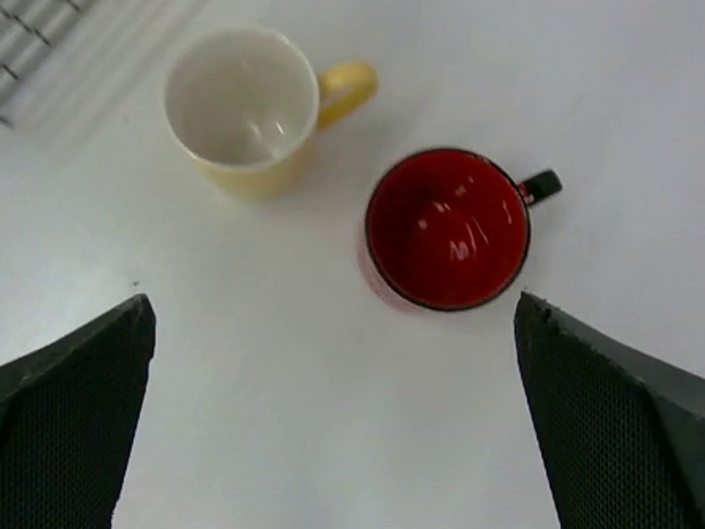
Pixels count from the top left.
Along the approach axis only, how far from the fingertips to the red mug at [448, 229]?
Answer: 16.6 centimeters.
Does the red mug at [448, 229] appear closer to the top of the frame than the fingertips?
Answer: Yes.
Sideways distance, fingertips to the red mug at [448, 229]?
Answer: Right 7.0 centimeters.
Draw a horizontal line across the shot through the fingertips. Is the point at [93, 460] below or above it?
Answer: Below.
